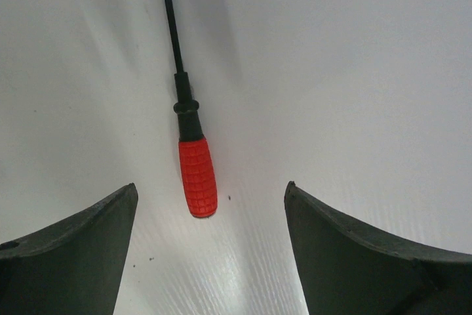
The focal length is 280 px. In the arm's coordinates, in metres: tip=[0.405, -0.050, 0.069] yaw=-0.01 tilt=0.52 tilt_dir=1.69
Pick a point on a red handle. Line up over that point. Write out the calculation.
Red handle: at (198, 178)
Going straight down, the gripper lands at: (215, 159)
Error right in the picture ≈ -0.010 m
Error up in the picture ≈ -0.008 m
Picture right, in the arm's axes = (cos(yaw), sin(yaw)) = (cos(-0.01), sin(-0.01)) = (1.000, -0.010)
Picture up, in the arm's axes = (-sin(yaw), cos(yaw)) = (0.010, 1.000)
Move = error right · picture right + error up · picture up = -0.010 · (1.000, -0.010) + (-0.008) · (0.010, 1.000) = (-0.010, -0.008) m
New position = tip + move = (0.405, -0.050) + (-0.010, -0.008) = (0.395, -0.058) m
Distance to move = √((-0.010)² + (-0.008)²) = 0.013 m
Lined up before the move (within 0.02 m)? 0.013 < 0.02, so yes
